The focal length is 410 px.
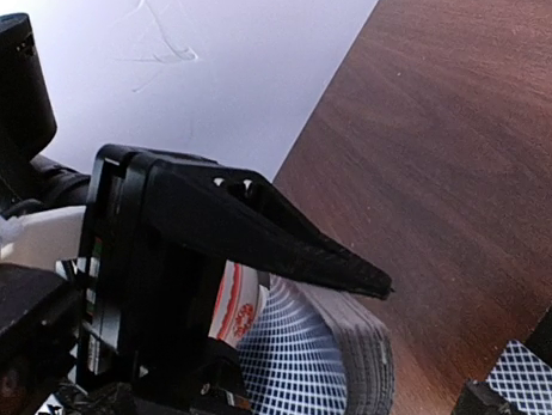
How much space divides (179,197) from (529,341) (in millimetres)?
136

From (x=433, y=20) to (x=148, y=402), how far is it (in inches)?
11.66

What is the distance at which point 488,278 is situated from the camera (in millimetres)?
161

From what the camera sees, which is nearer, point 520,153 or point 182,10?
point 520,153

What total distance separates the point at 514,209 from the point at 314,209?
0.182 m

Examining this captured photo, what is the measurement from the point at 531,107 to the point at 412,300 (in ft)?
0.377

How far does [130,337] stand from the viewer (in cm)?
13.4

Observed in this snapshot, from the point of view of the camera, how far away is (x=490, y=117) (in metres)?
0.189

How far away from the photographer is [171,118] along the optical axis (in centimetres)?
45.5

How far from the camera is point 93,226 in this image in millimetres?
129

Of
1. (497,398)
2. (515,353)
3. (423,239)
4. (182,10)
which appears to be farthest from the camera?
(182,10)

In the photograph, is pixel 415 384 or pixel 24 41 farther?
pixel 415 384

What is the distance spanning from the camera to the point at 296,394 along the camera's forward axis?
0.367ft

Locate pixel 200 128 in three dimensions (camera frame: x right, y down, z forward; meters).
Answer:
(-0.090, -0.092, 0.467)

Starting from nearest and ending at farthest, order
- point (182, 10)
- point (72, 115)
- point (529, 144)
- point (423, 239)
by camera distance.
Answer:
point (529, 144) → point (423, 239) → point (182, 10) → point (72, 115)

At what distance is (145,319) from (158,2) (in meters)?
0.366

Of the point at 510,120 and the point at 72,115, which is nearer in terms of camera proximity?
the point at 510,120

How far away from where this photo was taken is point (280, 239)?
11.8 cm

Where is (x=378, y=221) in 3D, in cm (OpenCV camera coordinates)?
(6.3, 0.9, 24.7)

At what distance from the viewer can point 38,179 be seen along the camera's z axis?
0.522ft

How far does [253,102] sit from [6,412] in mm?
428

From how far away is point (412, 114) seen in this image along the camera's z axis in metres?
0.253

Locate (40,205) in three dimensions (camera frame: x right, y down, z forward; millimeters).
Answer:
(-89, 0, 135)
